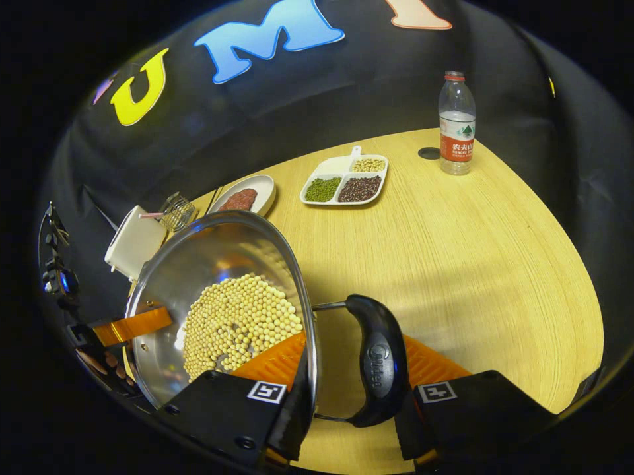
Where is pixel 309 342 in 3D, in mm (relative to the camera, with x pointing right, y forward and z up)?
(-6, 98, -61)

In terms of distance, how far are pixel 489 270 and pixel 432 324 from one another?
0.109 metres

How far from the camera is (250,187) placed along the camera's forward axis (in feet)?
1.799

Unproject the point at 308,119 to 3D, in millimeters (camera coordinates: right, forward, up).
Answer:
(-38, 495, 364)

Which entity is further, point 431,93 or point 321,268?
point 431,93

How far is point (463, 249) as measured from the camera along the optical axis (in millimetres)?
233

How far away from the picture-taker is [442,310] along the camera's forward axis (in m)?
0.197

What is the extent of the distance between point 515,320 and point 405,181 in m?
0.321

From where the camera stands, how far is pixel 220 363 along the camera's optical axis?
17.5cm

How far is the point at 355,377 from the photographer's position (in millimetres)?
186

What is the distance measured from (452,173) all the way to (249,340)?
43.1 centimetres

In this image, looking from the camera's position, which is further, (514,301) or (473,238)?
(473,238)

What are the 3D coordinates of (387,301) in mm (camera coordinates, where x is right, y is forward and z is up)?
(84, 234, -88)

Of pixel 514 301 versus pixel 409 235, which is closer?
pixel 514 301

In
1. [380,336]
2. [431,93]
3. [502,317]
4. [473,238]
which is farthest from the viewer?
[431,93]

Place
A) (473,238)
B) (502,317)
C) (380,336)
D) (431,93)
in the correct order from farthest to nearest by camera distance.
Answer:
1. (431,93)
2. (473,238)
3. (502,317)
4. (380,336)

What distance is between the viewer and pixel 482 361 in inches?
5.30

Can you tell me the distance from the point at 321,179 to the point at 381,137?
245mm

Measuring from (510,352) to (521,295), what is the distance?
8.2 centimetres

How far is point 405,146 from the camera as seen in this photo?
1.447 feet

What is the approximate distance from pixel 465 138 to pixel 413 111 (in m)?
0.274

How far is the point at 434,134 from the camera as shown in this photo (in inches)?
17.34

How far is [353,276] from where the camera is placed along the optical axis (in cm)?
27.8
